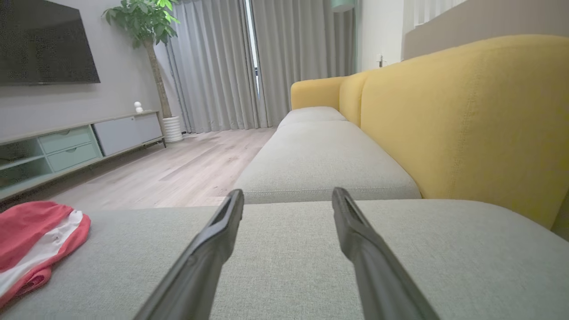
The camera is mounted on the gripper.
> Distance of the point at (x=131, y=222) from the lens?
445 mm
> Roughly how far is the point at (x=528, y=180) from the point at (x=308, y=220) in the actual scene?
536 mm
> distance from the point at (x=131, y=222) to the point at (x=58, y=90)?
2513 mm
